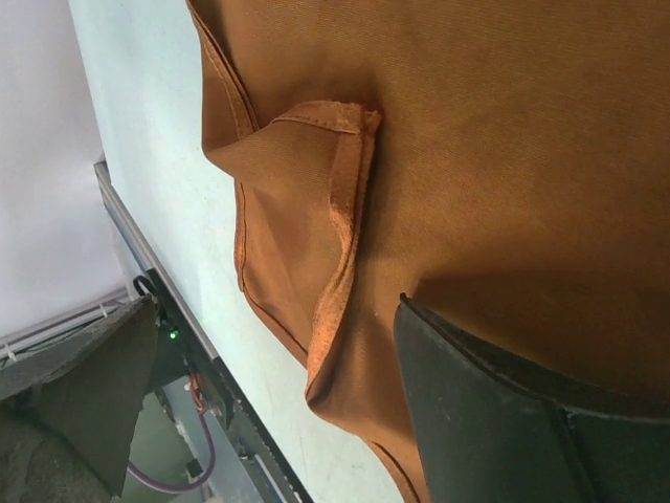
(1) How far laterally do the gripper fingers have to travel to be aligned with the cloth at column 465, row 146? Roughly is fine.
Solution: Right by 5 centimeters
